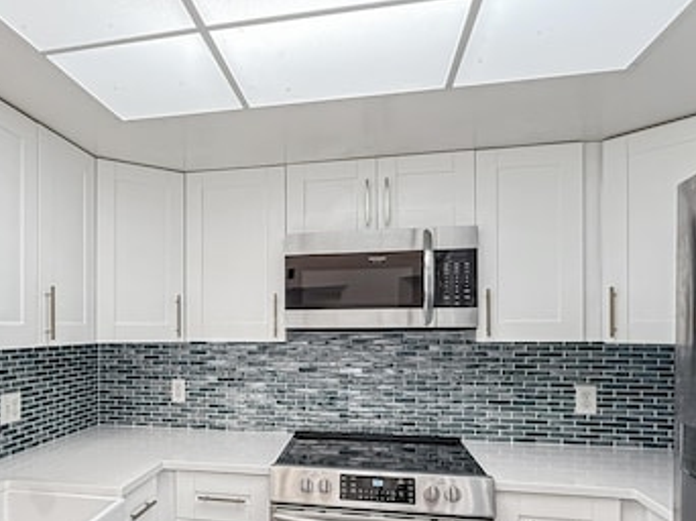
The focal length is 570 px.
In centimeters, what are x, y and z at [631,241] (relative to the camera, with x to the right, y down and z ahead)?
(104, -5, 242)

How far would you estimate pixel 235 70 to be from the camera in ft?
5.52

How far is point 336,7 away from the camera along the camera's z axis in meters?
1.40

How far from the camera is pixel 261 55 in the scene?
1610mm

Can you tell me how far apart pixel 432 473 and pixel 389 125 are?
1.28 metres

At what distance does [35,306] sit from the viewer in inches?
74.8

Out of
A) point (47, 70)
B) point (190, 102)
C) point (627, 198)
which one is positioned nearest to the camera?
point (47, 70)

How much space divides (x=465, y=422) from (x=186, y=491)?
131 centimetres

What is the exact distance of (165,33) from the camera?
145cm

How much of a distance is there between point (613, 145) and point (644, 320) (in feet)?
2.27

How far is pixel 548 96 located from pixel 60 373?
2.29 m

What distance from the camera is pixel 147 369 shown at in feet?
9.26

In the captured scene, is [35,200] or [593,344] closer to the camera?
[35,200]

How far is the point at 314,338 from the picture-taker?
9.14 feet

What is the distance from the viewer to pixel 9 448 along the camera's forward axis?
2.06m

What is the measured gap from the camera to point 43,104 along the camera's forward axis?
185cm

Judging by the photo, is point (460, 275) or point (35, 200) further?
point (460, 275)

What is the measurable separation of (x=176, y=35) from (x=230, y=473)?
5.07ft

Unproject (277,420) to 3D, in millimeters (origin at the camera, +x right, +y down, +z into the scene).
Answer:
(-356, 796, 2742)

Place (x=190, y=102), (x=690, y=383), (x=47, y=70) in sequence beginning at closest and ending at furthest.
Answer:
(x=690, y=383)
(x=47, y=70)
(x=190, y=102)

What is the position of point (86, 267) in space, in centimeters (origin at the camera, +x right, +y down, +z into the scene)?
(-113, 3, 231)

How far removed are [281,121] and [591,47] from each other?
3.13 ft

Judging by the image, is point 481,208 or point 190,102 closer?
point 190,102
